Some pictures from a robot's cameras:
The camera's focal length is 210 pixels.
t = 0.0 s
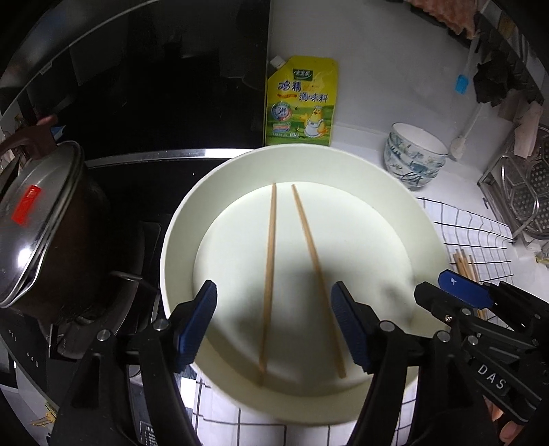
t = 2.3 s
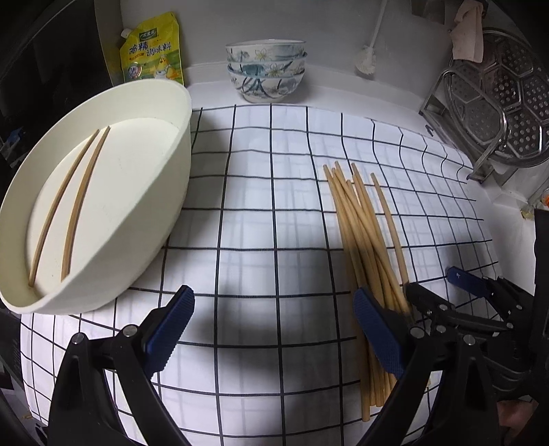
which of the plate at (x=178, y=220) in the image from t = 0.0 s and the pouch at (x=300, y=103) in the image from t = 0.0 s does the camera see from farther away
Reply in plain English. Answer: The farther one is the pouch.
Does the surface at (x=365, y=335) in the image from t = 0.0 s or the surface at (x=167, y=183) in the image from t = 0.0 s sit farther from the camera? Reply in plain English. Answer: Farther: the surface at (x=167, y=183) in the image from t = 0.0 s
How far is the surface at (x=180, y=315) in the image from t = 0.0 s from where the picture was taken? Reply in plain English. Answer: 8.1 centimeters, roughly.
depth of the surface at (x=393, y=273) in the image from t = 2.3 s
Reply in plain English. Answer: Close to 16.5 centimeters.
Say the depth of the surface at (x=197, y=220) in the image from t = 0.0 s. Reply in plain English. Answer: I'd say 21.0 centimeters.
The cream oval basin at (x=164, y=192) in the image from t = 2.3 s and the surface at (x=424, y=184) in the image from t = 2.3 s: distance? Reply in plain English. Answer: They're about 30.8 centimeters apart.
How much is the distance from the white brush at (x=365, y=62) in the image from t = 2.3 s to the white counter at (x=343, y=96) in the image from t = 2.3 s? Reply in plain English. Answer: Just about 9.4 centimeters.
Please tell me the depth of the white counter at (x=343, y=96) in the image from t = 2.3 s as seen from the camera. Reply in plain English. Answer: Around 33.4 centimeters.
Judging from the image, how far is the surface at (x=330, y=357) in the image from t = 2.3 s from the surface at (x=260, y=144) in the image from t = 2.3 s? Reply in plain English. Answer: Estimated: 22.6 centimeters.
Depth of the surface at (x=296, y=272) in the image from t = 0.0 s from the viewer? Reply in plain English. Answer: Approximately 21.7 centimeters.
